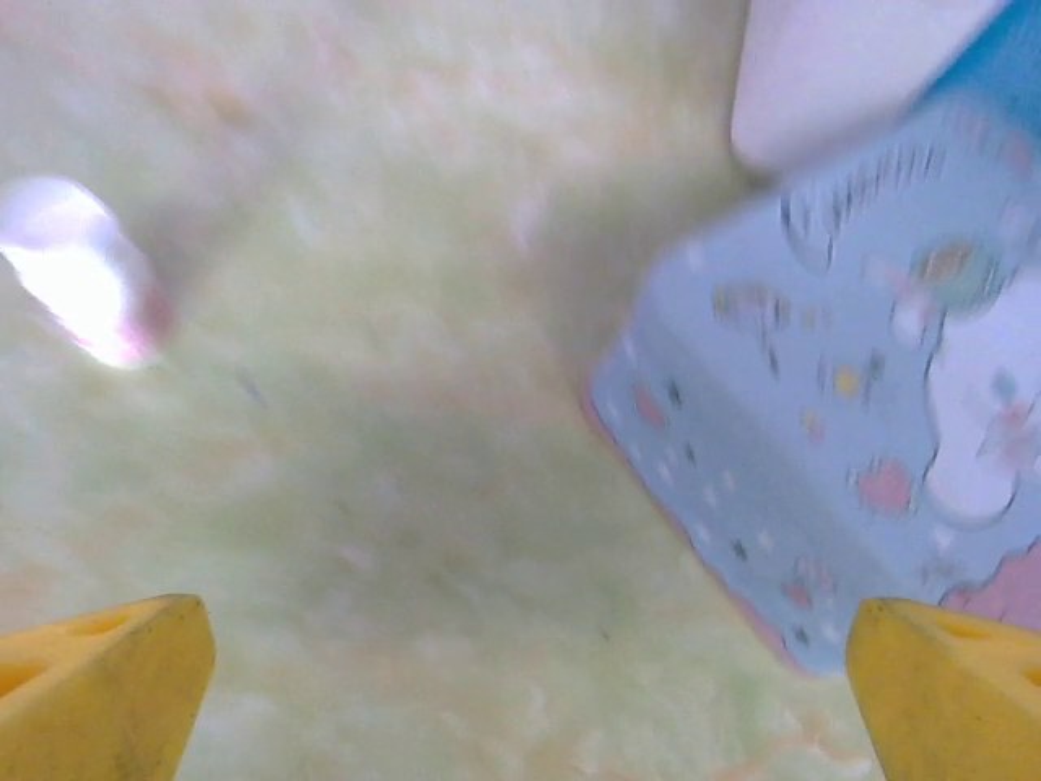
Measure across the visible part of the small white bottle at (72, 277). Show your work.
Actual size ≈ 2.9 cm
Opposite edges: (41, 301), (125, 238)
Size in the image = √((125 - 41)² + (301 - 238)²) = 105 px
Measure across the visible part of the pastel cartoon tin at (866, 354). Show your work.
Actual size ≈ 11.4 cm
Opposite edges: (776, 193), (992, 577)
Size in the image = √((992 - 776)² + (577 - 193)²) = 441 px
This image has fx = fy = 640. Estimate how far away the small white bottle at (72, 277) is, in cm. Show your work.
Depth = focal length · actual size / size in the image = 640 · 2.9 / 105 = 17.7 cm
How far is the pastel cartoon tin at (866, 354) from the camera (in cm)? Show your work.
Depth = focal length · actual size / size in the image = 640 · 11.4 / 441 = 16.5 cm
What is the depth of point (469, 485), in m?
0.209
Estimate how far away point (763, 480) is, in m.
0.165
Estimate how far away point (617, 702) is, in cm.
19.0
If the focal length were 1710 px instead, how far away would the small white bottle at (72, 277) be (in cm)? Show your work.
Depth = focal length · actual size / size in the image = 1710 · 2.9 / 105 = 47.2 cm
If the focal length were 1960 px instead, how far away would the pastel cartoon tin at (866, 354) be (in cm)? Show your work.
Depth = focal length · actual size / size in the image = 1960 · 11.4 / 441 = 50.7 cm
